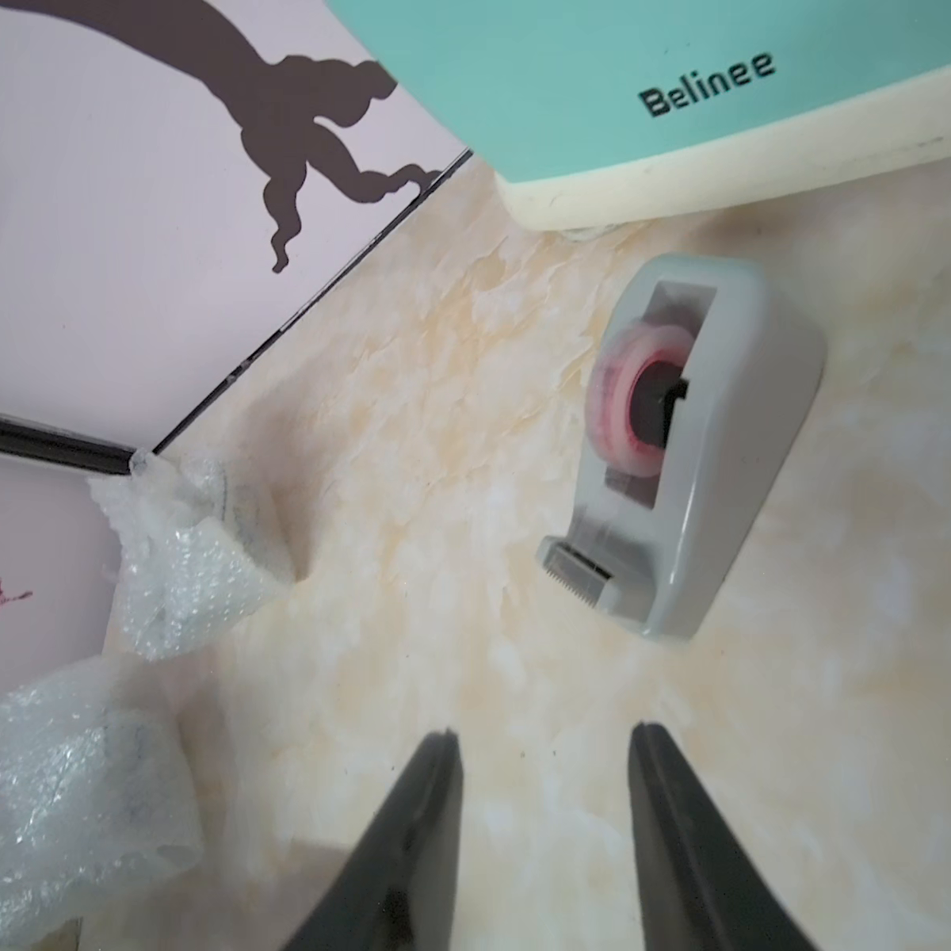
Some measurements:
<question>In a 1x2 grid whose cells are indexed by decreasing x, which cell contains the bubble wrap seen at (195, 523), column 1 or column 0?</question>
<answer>column 1</answer>
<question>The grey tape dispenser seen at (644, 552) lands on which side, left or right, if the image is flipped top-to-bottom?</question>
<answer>right</answer>
